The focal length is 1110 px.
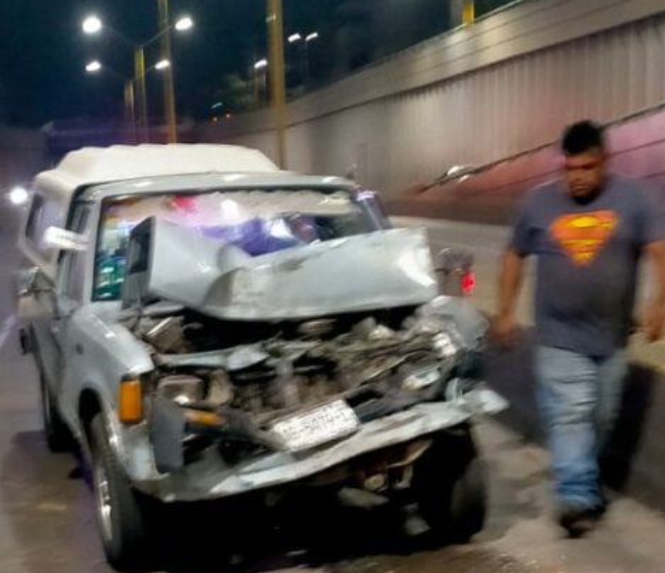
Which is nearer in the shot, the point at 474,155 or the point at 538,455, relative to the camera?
the point at 538,455

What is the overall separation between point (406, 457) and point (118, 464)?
1235 mm

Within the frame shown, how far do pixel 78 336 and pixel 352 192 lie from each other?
1.96 meters

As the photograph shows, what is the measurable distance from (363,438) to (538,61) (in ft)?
89.4

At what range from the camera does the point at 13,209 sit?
5330cm

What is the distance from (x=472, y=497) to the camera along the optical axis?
520cm

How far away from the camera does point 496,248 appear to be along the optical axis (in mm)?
19760

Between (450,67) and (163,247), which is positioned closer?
(163,247)

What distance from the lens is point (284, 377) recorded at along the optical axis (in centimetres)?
495

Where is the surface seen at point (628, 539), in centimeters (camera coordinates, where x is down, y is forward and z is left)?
(113, 527, -133)

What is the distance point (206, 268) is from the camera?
5.08m

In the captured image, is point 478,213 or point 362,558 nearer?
point 362,558

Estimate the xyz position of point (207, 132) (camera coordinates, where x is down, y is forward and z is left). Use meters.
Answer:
(-9.42, 67.10, 7.64)

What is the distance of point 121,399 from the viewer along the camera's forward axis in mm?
4666

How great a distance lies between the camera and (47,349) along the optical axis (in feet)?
22.0

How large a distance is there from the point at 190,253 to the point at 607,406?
205cm

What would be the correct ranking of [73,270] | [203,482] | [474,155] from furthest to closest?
[474,155] > [73,270] > [203,482]

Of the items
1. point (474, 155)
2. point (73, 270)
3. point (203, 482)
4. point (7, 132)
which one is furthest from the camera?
point (7, 132)

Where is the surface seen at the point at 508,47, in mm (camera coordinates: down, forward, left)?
(-6853, 31737, -5024)

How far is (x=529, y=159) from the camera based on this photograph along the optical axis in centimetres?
2782

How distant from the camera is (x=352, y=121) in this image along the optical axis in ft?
153

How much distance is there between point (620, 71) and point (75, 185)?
71.0 feet

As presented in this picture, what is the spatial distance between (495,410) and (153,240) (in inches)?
68.5
